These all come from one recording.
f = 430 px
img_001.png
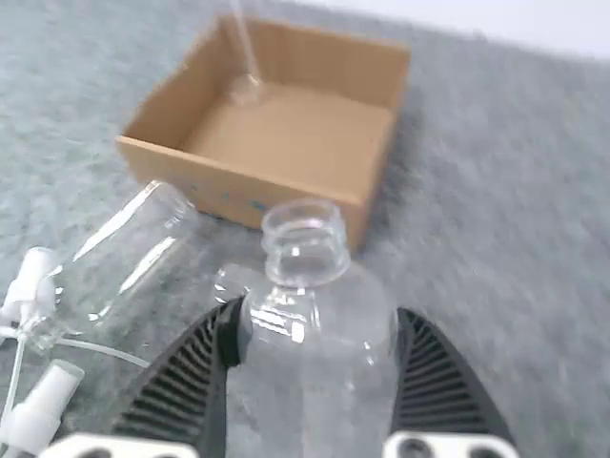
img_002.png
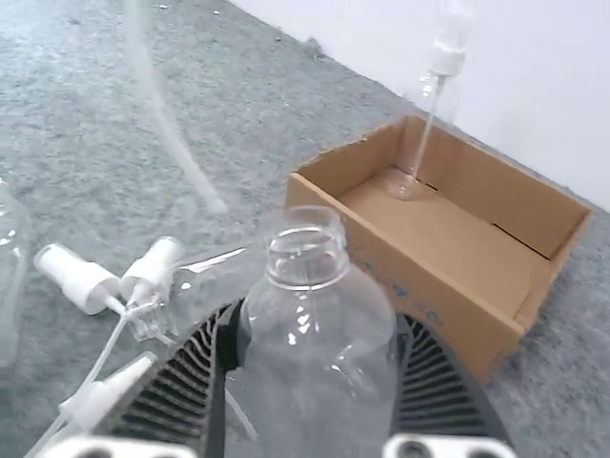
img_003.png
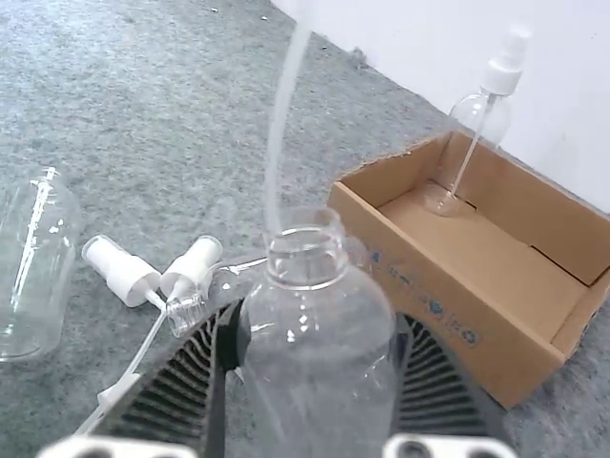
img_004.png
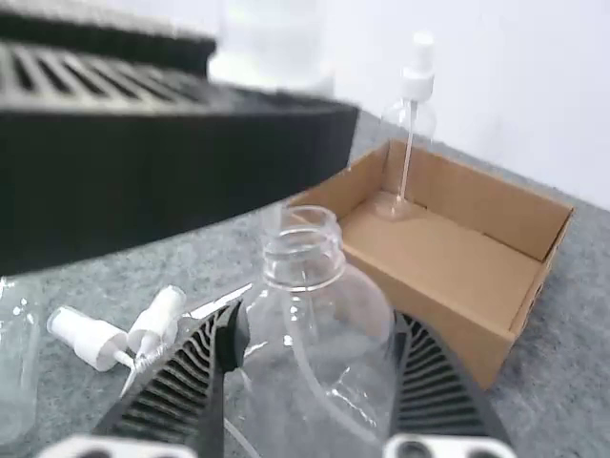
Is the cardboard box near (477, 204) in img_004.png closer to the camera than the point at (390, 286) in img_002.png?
no
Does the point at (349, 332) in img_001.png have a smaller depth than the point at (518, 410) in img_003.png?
yes
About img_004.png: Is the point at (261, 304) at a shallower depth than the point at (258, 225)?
yes
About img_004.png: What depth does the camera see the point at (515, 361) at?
270 millimetres
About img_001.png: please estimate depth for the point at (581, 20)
378 millimetres
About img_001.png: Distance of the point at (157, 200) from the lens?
267 millimetres
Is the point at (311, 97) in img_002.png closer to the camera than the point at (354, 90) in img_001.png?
no
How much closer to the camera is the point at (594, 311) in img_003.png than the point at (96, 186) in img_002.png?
64 millimetres
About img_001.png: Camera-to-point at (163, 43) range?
412 millimetres
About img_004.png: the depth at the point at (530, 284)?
321 millimetres
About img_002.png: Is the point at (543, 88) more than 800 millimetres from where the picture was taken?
no
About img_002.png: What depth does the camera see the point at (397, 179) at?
374 millimetres
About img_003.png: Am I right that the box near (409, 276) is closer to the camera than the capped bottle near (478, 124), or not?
yes
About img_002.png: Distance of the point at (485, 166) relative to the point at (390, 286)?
150 millimetres
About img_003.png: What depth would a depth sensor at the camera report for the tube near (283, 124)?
396 millimetres
